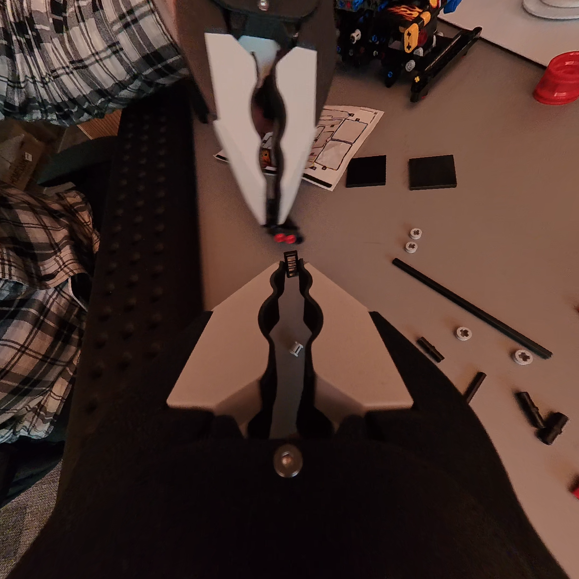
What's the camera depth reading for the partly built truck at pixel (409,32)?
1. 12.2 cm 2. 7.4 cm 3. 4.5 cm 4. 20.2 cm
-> 4
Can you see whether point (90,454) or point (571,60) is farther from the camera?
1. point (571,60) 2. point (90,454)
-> 1
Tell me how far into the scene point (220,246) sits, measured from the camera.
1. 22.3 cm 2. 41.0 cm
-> 1
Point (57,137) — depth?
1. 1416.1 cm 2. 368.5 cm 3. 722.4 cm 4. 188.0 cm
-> 4
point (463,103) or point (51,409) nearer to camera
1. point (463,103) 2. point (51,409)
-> 1
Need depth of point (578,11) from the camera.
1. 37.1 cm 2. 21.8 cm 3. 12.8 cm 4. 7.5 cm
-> 2
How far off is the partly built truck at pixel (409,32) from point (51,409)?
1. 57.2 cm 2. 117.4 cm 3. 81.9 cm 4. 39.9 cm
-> 1
